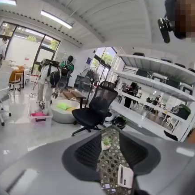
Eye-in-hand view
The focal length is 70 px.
the spot at pixel (71, 40) depth estimate (feet): 10
the spot at pixel (149, 124)–the spot at pixel (71, 40) distance (feet): 16
Euclidean distance the spot at pixel (119, 103) to the spot at pixel (155, 66) (feet): 5
the spot at pixel (154, 72) → the spot at pixel (102, 132) length (feet): 6
the spot at pixel (119, 103) depth (from camera) (feet): 6
depth of the spot at pixel (155, 66) (feet): 3
